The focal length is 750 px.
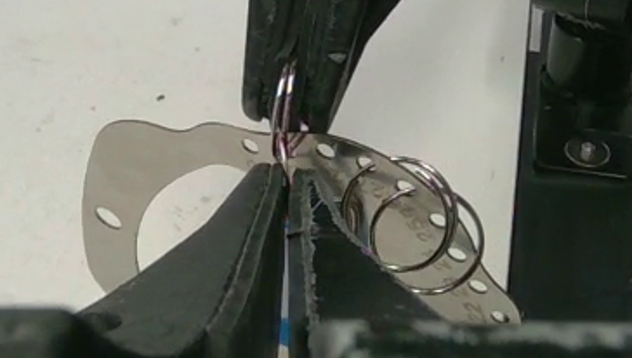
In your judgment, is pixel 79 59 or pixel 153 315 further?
pixel 79 59

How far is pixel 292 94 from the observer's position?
15.0cm

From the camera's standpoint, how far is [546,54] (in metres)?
0.575

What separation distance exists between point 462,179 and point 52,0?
46.3 centimetres

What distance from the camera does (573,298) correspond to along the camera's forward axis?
1.479 feet

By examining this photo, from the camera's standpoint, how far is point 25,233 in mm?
523

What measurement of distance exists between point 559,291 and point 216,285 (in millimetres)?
401

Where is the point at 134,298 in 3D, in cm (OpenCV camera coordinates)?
(-2.0, 1.3, 8.4)

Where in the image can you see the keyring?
(454, 211)

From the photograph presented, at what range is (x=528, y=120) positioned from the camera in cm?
55.9

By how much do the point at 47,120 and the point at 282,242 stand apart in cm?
52.8

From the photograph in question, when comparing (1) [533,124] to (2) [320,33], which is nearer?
(2) [320,33]

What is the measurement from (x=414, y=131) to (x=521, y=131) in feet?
0.261

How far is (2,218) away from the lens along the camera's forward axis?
53.5 centimetres

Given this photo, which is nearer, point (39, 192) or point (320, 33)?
point (320, 33)

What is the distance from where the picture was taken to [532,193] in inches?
20.15

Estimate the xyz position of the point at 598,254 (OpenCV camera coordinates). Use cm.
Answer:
(17.4, 4.6, 47.1)

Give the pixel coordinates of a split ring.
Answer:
(283, 131)

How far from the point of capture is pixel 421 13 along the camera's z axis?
0.682m
